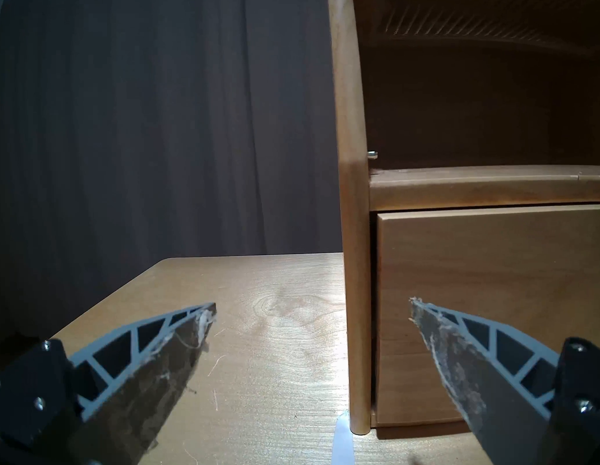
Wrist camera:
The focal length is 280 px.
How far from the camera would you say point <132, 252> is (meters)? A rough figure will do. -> 1.16 meters.
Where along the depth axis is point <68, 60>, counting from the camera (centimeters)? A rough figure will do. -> 97 centimeters.
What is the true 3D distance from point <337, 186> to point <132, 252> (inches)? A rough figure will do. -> 35 inches.
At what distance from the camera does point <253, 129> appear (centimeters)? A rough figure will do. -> 98 centimeters.
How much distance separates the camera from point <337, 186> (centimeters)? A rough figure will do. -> 100 centimeters.
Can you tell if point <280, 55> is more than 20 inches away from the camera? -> Yes.
